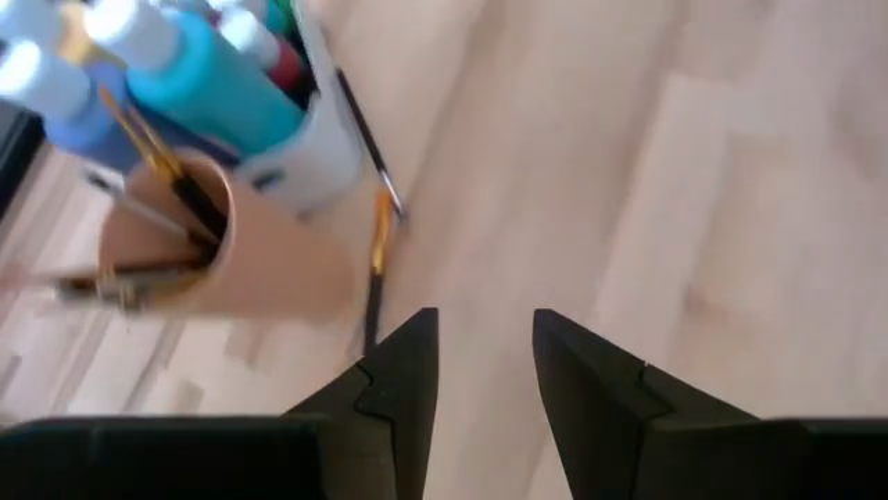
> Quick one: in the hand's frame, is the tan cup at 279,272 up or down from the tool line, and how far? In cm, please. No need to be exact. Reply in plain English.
The up/down offset of the tan cup at 279,272 from the tool axis, in gripper coordinates, is 3 centimetres down.
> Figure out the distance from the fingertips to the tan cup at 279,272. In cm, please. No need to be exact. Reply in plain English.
Straight-line range from the fingertips to the tan cup at 279,272: 15 centimetres.
